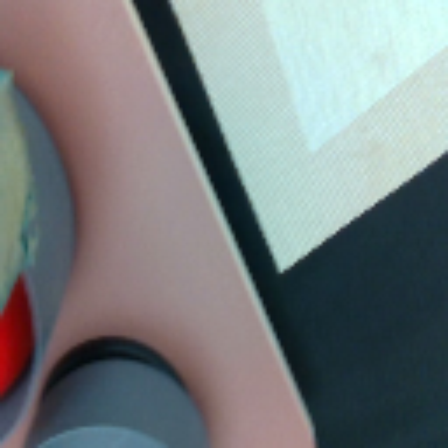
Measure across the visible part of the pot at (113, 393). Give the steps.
Physical span ~ 8.4 cm
Opposite edges: (47, 393), (187, 393)
Apparent span = 187 - 47 = 140 px
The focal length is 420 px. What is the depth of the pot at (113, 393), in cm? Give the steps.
Distance = focal length * physical span / apparent span = 420 * 8.4 / 140 = 25.2 cm
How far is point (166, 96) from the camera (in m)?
0.227
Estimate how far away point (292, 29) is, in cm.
22.4
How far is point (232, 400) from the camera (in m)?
0.282
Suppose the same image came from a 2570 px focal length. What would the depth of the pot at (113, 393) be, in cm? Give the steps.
Distance = focal length * physical span / apparent span = 2570 * 8.4 / 140 = 154.2 cm
